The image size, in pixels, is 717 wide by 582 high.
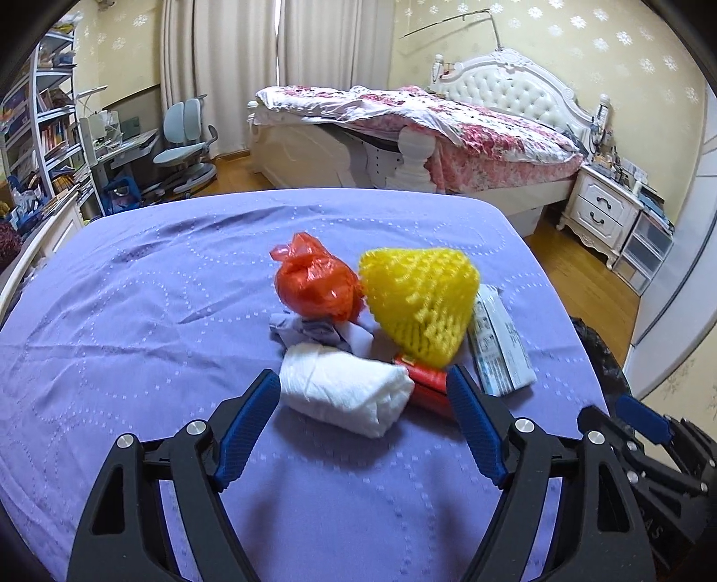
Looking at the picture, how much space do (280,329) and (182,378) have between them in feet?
0.26

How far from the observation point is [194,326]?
0.587 feet

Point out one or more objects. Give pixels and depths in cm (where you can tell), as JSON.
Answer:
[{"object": "desk chair", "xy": [187, 139], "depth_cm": 164.4}, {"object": "purple-covered table", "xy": [134, 314], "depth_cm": 18.1}, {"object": "grey printed packet", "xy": [497, 349], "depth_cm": 15.3}, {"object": "orange plastic bag", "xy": [318, 286], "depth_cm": 12.5}, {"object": "white tissue wad", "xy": [344, 393], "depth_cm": 11.2}, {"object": "yellow foam net", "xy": [421, 301]}]

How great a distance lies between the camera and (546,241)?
56.24 inches

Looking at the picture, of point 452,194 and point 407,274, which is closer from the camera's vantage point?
point 407,274

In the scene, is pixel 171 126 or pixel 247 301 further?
pixel 171 126

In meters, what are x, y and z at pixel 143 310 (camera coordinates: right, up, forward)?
(-0.190, -0.008, 0.185)

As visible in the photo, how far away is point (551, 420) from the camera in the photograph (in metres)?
0.13

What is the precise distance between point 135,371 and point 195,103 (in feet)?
7.68

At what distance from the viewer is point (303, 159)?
1.16 metres

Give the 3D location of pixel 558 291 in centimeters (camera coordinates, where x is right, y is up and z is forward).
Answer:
(98.1, 4.7, 110.6)

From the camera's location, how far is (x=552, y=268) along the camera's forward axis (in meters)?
1.24

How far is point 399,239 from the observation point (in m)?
0.26

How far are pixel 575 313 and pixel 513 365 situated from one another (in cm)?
126.8

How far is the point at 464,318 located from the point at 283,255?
0.11m

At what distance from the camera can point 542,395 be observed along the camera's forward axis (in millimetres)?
144

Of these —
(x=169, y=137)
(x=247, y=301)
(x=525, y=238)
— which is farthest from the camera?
(x=169, y=137)

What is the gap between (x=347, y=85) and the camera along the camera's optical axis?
2.30 meters
